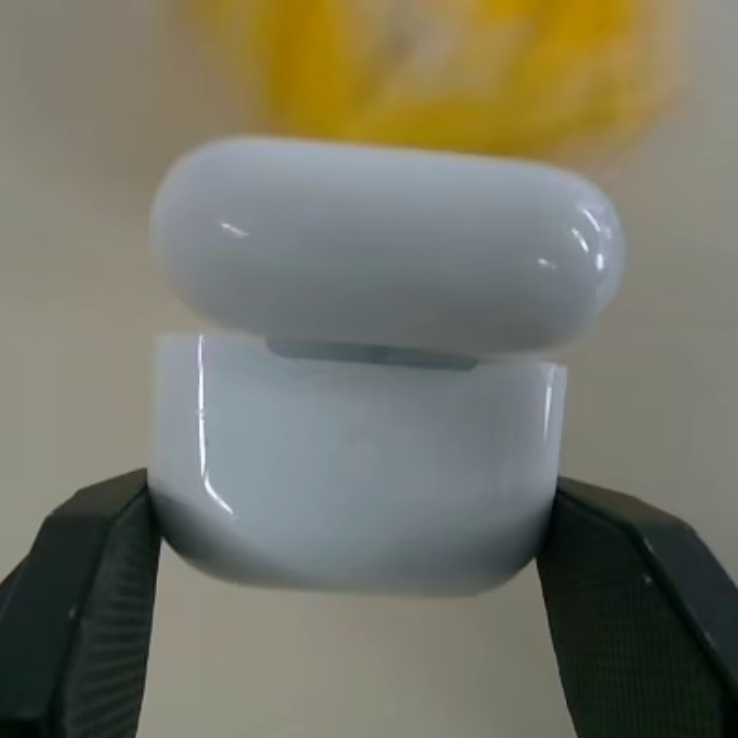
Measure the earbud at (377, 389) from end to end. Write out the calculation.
Real size ≈ 4.9 cm
Opposite edges: (362, 590), (395, 149)
Size in pixels = sqrt((395 - 362)^2 + (590 - 149)^2) = 442 px
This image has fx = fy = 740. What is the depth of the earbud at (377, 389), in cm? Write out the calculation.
Distance = focal length * real size / size in pixels = 740 * 4.9 / 442 = 8.2 cm
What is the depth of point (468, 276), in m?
0.074
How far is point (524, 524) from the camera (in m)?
0.087
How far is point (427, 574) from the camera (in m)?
0.087
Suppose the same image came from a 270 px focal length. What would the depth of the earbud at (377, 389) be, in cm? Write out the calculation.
Distance = focal length * real size / size in pixels = 270 * 4.9 / 442 = 3.0 cm
